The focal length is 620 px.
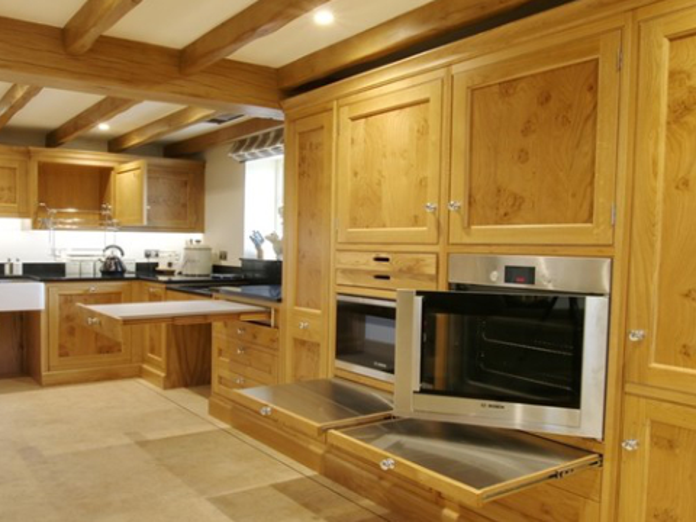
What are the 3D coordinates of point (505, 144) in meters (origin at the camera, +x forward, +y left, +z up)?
(2.23, -0.55, 0.41)

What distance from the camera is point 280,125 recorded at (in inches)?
169

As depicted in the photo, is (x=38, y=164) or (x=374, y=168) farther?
(x=38, y=164)

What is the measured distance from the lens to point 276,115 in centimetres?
349

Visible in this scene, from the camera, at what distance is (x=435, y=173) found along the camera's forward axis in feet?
8.05

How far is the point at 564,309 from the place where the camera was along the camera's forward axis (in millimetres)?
1993

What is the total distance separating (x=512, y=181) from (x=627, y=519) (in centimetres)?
113

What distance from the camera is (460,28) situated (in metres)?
2.53

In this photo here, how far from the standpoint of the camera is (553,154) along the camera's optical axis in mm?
2097

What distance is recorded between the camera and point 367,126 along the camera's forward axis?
9.14 feet

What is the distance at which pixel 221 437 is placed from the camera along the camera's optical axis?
3.56m

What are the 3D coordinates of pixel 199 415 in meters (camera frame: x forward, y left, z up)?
(3.98, 0.98, -1.01)

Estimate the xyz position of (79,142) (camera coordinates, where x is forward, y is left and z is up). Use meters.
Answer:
(5.52, 2.48, 1.09)

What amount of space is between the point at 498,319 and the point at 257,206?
3.31 m

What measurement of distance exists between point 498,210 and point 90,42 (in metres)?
1.83

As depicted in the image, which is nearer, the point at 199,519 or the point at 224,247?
the point at 199,519

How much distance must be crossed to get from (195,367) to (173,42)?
2.67 metres

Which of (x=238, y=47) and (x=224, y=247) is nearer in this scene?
(x=238, y=47)

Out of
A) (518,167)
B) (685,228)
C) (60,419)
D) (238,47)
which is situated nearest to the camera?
(685,228)

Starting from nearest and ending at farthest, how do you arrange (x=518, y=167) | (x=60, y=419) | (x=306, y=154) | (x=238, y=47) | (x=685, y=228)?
1. (x=685, y=228)
2. (x=518, y=167)
3. (x=238, y=47)
4. (x=306, y=154)
5. (x=60, y=419)

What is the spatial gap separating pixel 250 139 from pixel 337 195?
1.94 meters

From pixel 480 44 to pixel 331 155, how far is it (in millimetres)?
938

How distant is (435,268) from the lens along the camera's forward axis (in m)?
2.47
